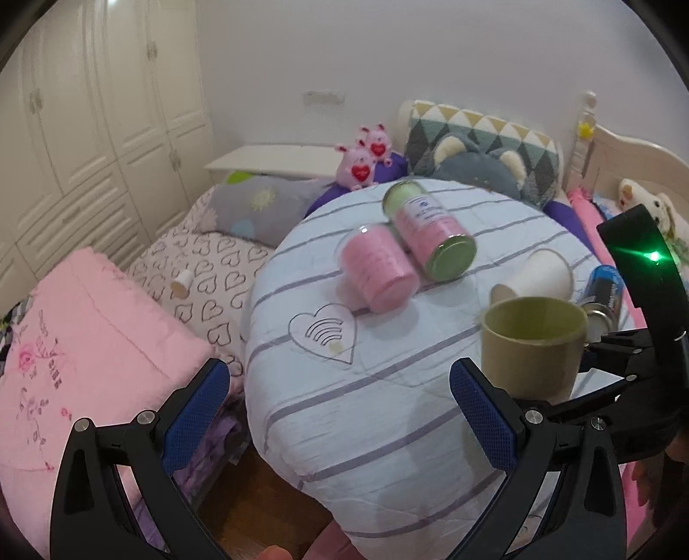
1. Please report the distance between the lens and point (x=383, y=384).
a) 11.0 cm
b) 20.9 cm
b
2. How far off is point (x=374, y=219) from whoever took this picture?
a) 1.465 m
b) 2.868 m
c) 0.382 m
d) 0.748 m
c
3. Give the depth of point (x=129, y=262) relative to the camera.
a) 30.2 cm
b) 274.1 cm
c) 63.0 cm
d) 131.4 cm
d
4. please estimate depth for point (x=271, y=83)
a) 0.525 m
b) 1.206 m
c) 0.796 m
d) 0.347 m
b
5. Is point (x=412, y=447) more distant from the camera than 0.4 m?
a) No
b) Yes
a
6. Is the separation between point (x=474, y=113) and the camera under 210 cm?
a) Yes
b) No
a
